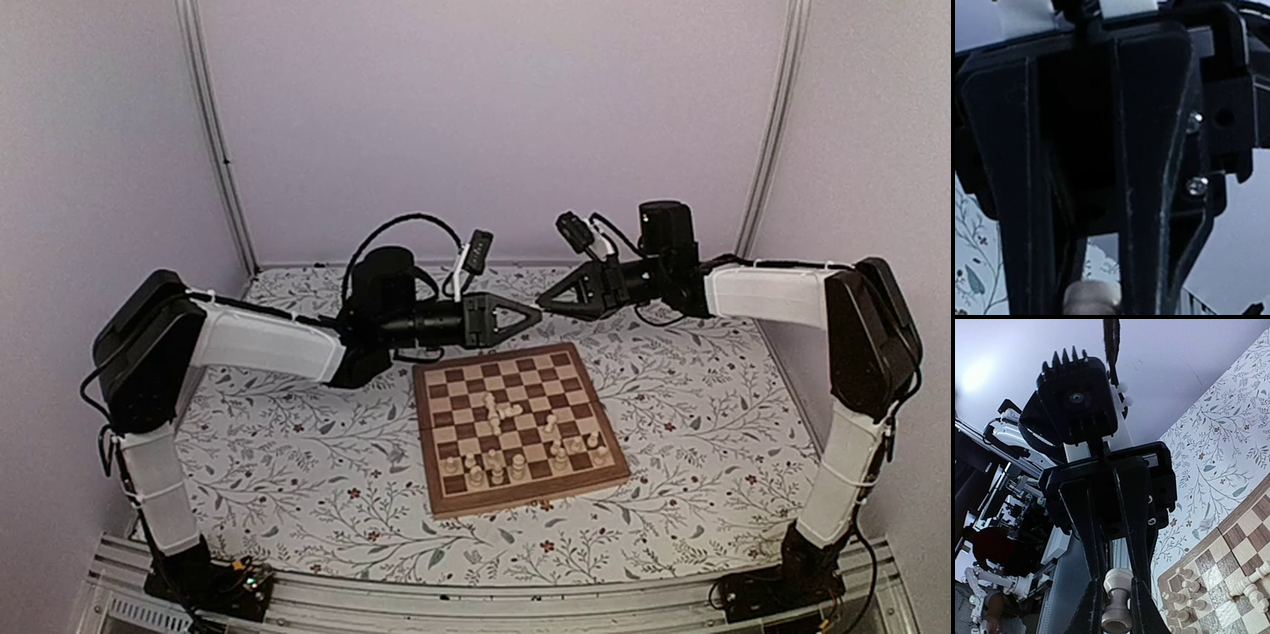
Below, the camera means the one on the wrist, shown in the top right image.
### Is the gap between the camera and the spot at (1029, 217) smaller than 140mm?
yes

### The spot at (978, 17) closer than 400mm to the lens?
no

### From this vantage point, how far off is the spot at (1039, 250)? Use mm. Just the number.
91

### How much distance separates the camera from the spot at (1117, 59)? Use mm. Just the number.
118

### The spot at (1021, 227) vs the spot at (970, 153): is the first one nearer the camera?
yes

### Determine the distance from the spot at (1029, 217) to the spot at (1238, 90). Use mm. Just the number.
94

